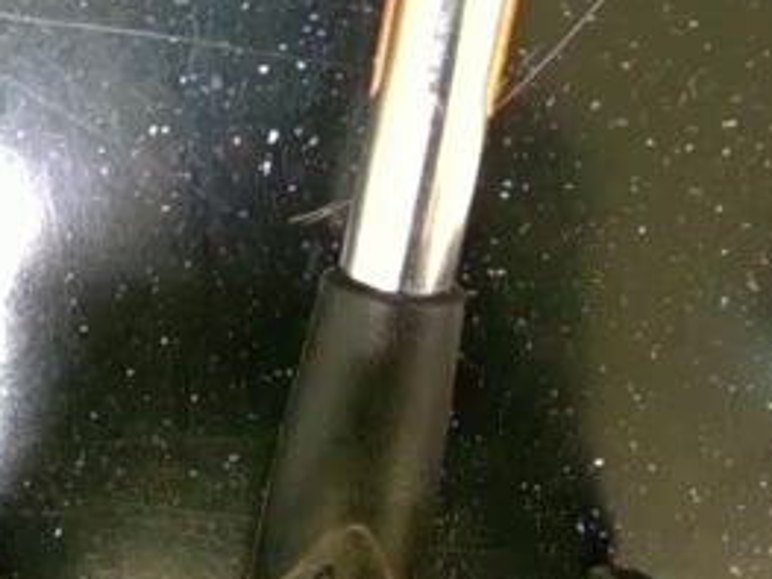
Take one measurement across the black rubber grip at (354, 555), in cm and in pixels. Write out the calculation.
Physical size ~ 1.5 cm
Edge pixels: (261, 536), (419, 569)
Apparent size = sqrt((419 - 261)**2 + (569 - 536)**2) = 161 px
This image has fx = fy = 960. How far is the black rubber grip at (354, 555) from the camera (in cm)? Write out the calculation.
Distance from the camera = focal length * physical size / apparent size = 960 * 1.5 / 161 = 8.9 cm
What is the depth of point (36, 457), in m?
0.10
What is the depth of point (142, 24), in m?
0.09
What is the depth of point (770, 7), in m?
0.09
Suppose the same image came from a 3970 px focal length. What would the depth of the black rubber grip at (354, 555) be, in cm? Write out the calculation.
Distance from the camera = focal length * physical size / apparent size = 3970 * 1.5 / 161 = 37.0 cm
